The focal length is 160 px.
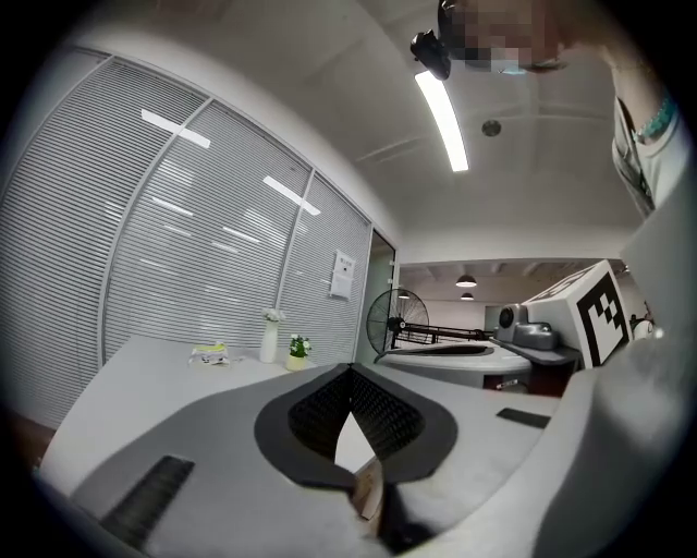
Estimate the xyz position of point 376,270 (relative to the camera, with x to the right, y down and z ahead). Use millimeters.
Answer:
(448, -136, 2894)

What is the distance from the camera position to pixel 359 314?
2.084 m

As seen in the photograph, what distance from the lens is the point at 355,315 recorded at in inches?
79.98

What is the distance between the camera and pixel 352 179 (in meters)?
1.997

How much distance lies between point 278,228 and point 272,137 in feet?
2.818

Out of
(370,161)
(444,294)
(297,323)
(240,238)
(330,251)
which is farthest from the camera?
(444,294)

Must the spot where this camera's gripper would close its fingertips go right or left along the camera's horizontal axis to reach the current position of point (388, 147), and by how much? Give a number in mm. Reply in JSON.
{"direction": "right", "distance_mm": 498}

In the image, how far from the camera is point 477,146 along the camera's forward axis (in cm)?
171.3

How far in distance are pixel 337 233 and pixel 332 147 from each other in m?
1.128

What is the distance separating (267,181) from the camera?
3.751ft

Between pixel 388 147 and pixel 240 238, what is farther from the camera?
pixel 388 147

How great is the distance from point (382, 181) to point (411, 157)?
2.107 feet

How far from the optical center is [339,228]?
182.5cm

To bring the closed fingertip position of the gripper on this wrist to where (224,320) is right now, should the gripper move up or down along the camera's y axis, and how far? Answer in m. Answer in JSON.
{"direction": "down", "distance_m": 0.230}

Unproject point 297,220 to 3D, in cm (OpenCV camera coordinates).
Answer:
(-47.2, -51.2, 136.8)

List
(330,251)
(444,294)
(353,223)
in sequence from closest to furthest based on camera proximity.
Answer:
1. (330,251)
2. (353,223)
3. (444,294)

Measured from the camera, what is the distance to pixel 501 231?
203.2 cm

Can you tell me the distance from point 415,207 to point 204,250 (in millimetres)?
3471

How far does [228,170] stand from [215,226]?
17.20 inches

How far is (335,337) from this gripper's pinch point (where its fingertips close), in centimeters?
175.8

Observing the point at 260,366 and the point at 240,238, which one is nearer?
the point at 260,366

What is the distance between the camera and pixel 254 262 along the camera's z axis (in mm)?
1094

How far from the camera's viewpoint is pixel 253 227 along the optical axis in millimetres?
1083

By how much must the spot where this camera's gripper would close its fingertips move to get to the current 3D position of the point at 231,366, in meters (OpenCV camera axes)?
(-0.580, 0.369, 0.514)

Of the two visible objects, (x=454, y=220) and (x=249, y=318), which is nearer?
(x=249, y=318)

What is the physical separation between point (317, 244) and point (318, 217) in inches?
11.32

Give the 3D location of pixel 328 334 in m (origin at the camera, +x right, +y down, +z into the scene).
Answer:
(-0.240, 0.587, 1.668)
